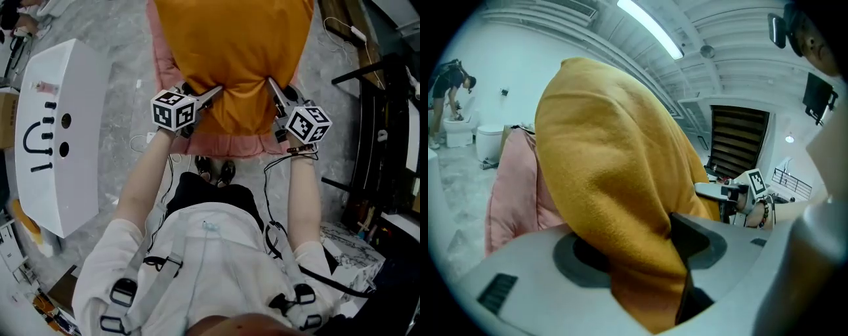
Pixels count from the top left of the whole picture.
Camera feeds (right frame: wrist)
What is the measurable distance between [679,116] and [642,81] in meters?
1.510

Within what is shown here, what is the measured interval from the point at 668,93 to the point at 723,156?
7.846ft

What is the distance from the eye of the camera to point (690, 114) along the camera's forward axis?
2.503 meters

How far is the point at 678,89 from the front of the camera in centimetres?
202.5

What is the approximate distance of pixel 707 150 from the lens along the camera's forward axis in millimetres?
4177

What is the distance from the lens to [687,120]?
304.8cm

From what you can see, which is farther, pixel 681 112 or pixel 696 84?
pixel 681 112

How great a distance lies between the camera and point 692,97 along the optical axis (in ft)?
6.572

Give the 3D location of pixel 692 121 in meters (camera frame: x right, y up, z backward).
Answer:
(1.666, 1.437, -2.807)

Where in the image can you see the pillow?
(619,196)

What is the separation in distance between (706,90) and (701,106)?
1.318 ft

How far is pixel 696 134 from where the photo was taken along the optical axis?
3.581m

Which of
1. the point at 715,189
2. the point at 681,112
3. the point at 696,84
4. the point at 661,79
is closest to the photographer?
the point at 715,189

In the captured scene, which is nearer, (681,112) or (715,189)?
(715,189)

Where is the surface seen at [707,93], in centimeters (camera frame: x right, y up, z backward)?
(153.6, 165.9, -170.7)

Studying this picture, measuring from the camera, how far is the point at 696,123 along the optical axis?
279.4 centimetres

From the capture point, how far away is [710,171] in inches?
81.52

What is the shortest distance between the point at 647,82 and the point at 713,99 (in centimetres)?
147.6
